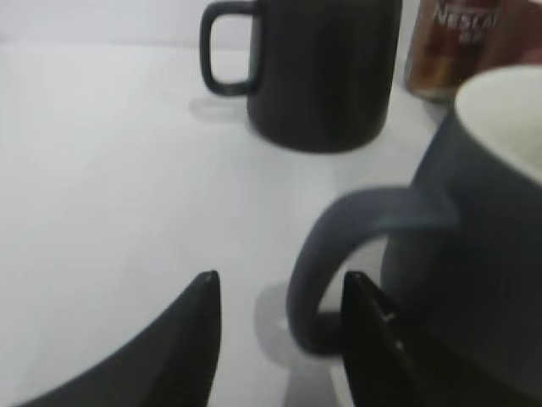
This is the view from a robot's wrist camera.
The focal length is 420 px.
Toward which side of the frame must the handle @ (x=364, y=215) be moved to get to the bottle @ (x=452, y=29)? Pick left or right.
A) left
B) right
Answer: B
If the handle @ (x=364, y=215) were slid to the bottle @ (x=452, y=29), which way would it move in the image, down or up?
A) down
B) up
Answer: B
If the gripper travels 0.1 metres the way it's pointing, do its fingertips stop short of the point level with the bottle @ (x=452, y=29)?
A) No
B) Yes
Answer: B
The handle @ (x=364, y=215) is where the bottle @ (x=452, y=29) needs to go. Does it have to move closer to the camera or farther from the camera?
A) farther
B) closer
Answer: B
